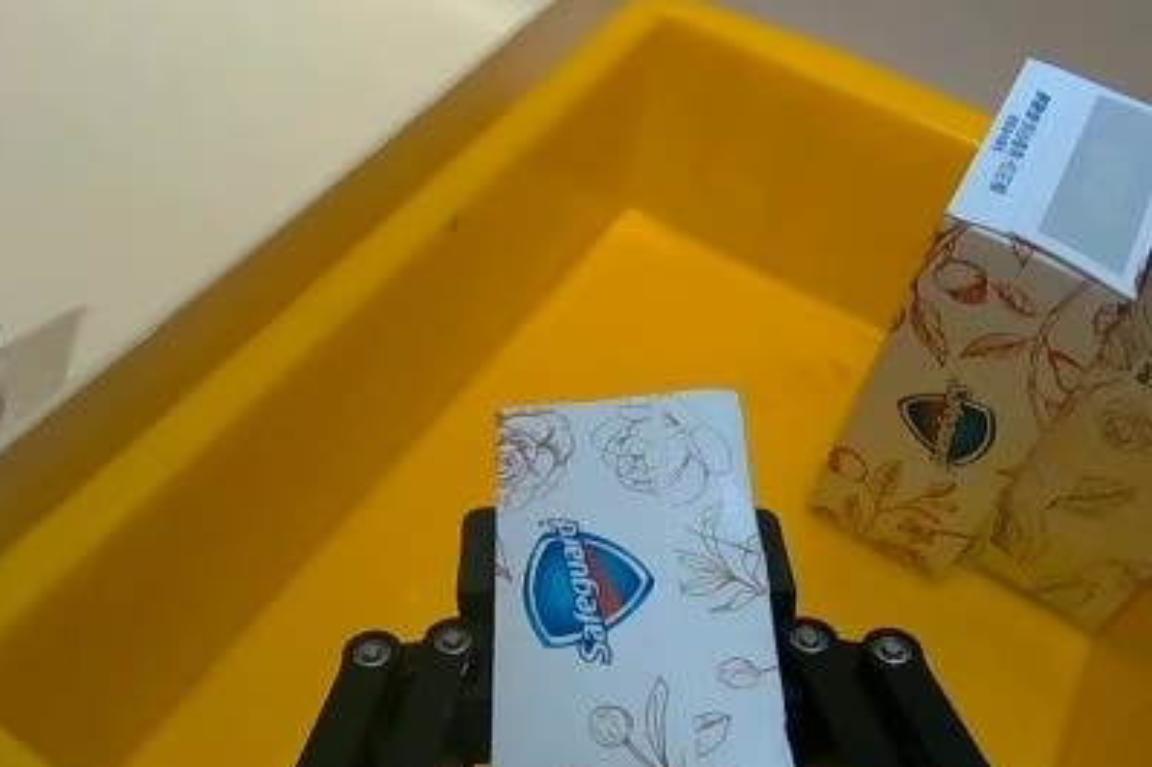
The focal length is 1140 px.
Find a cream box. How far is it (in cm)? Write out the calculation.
Position in the image: (629, 652)
Edge pixels: (495, 596), (770, 591)
Size in pixels = √((770 − 495)² + (596 − 591)²) = 275 px
Actual size ≈ 3.5 cm
Depth = focal length × actual size ÷ size in pixels = 1140 × 3.5 ÷ 275 = 14.5 cm
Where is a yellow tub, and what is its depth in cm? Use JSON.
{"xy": [580, 282], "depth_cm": 32.2}
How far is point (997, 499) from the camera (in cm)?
23.8
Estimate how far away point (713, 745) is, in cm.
13.7
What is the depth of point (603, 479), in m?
0.15
